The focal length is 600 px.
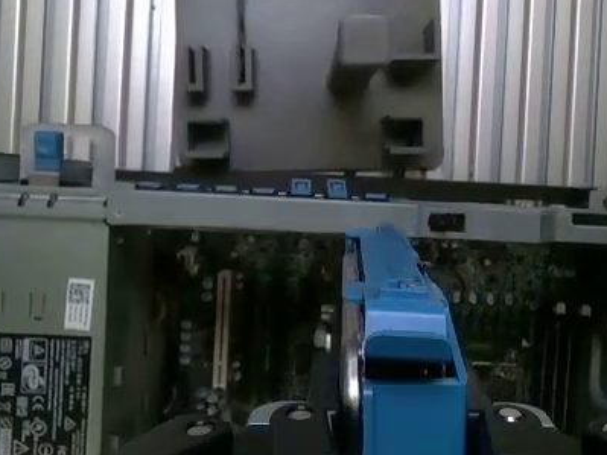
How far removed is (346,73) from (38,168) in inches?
7.08

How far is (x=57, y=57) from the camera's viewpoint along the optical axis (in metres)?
0.468

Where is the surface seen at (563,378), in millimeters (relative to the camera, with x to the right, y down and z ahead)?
(204, 118, 462)

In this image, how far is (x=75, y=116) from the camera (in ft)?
1.545

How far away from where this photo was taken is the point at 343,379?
134 mm

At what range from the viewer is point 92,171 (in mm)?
328

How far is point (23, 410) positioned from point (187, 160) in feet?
0.640

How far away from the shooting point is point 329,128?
46.6cm

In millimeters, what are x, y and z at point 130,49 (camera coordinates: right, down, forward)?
(-134, -138, 468)

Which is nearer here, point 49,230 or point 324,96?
point 49,230

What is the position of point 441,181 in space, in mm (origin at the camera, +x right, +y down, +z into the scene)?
(109, -36, 464)

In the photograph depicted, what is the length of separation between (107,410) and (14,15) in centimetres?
31.6

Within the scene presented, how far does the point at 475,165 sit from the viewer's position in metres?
0.475

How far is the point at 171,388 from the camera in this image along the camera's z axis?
45.2cm

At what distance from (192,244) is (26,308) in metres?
0.154

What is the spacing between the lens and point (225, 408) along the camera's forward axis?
46.2cm

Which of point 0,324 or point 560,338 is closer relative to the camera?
point 0,324

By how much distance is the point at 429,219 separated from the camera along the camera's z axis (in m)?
0.306

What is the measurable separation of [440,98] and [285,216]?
0.223 meters

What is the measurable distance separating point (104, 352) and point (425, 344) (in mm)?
232

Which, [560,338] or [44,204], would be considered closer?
[44,204]
